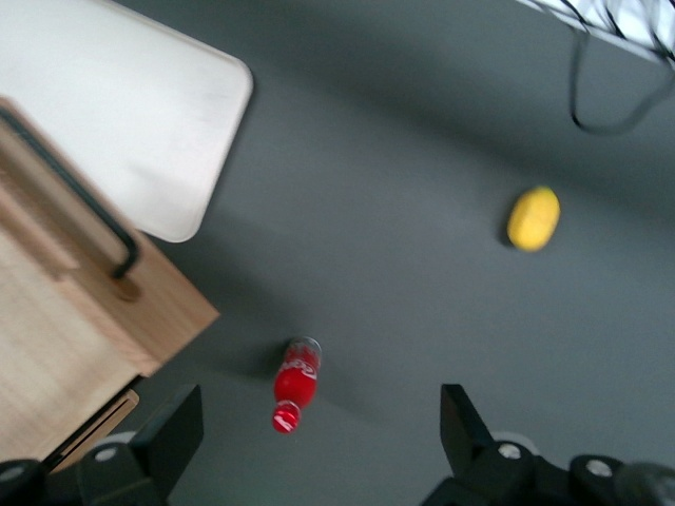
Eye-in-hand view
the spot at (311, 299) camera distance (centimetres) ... 60.2
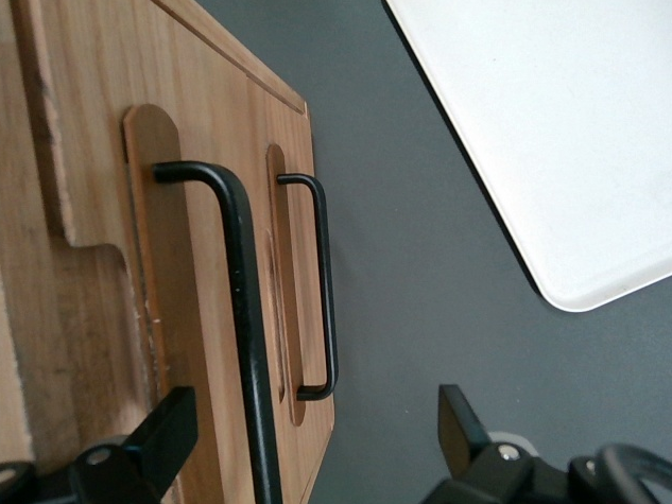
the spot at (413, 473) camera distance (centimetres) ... 44.7
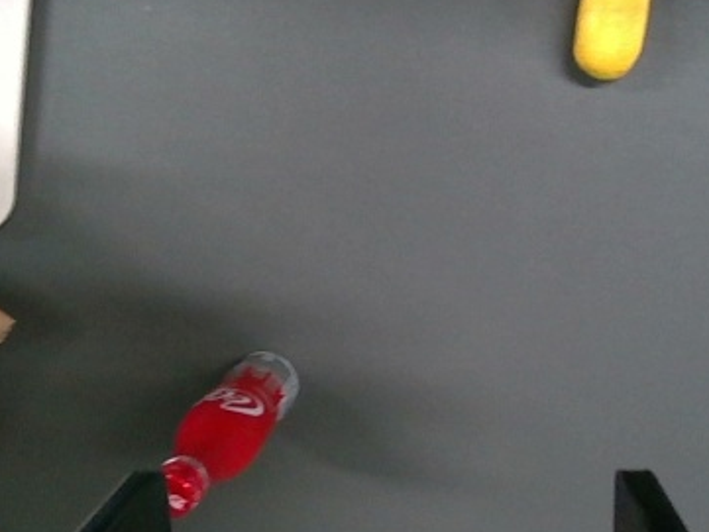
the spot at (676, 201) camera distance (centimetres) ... 54.5
